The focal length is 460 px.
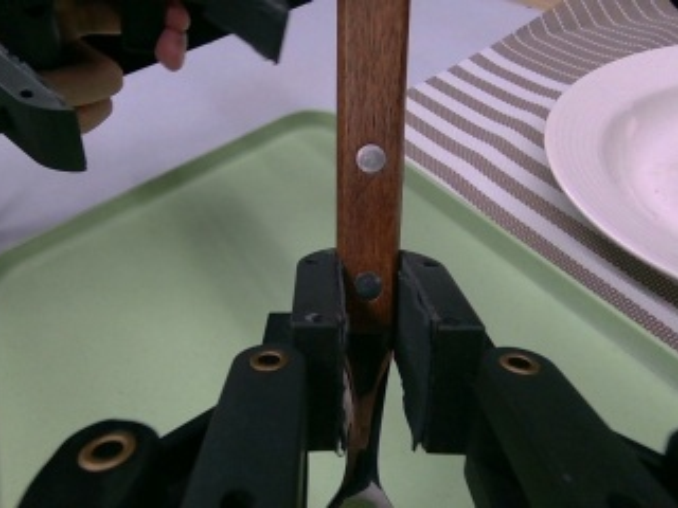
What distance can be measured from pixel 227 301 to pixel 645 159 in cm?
24.6

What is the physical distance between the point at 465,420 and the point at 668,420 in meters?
0.149

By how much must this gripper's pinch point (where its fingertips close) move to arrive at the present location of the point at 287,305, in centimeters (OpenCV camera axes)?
(-3.1, 2.0, 12.5)

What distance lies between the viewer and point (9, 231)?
0.320 meters

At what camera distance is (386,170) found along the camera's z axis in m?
0.085

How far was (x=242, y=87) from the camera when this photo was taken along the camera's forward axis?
41.2cm

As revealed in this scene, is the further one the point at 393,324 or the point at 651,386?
the point at 651,386

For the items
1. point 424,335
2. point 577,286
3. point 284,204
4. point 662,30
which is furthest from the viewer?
point 662,30

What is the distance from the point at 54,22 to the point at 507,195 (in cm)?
23.9

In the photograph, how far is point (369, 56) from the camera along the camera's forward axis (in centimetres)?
8.1

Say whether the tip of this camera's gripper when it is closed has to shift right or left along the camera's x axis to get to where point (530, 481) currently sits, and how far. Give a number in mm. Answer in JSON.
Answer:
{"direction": "right", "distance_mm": 17}

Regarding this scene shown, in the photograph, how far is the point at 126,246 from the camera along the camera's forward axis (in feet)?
0.935

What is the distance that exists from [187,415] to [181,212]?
0.143 m

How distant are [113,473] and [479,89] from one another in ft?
1.184

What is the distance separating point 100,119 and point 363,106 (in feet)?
0.626

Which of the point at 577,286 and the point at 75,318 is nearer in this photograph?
the point at 577,286

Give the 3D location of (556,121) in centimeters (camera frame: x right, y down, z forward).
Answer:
(11.9, -7.3, 25.6)

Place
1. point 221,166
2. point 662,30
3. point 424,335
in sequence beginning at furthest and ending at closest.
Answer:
1. point 662,30
2. point 221,166
3. point 424,335

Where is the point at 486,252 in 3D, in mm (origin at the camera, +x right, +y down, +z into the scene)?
(76, -1, 242)

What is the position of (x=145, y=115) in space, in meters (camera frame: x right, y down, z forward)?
(-0.173, -0.124, 0.404)

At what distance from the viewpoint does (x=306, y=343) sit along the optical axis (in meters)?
0.072

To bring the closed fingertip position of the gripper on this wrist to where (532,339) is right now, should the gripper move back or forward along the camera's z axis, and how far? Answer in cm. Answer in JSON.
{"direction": "forward", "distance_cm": 9.4}

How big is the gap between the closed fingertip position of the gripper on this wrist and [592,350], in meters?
0.139

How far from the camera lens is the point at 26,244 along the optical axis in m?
0.282

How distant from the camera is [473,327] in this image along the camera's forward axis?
72 mm

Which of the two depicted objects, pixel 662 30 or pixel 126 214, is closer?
pixel 126 214

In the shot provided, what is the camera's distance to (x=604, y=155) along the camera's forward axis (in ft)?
0.818
